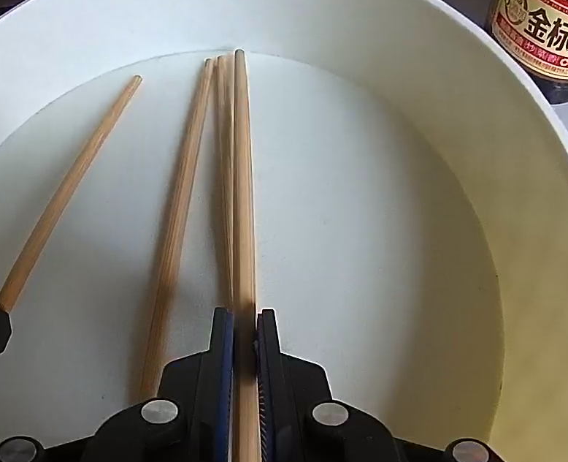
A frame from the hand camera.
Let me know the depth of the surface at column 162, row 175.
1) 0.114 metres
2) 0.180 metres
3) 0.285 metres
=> 2
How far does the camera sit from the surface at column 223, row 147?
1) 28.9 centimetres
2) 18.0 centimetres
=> 2
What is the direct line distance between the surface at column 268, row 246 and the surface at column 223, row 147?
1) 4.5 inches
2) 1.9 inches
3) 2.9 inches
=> 2
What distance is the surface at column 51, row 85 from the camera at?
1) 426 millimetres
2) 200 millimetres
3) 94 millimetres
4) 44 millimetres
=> 2
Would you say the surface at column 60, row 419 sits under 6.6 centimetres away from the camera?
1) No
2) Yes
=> 1
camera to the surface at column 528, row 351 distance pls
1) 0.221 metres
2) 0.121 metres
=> 2
